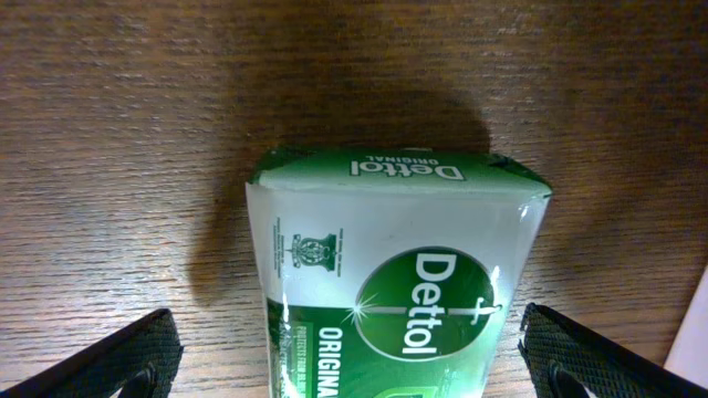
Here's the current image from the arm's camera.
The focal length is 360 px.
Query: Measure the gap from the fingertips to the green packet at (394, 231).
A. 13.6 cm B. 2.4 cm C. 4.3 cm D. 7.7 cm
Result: C.
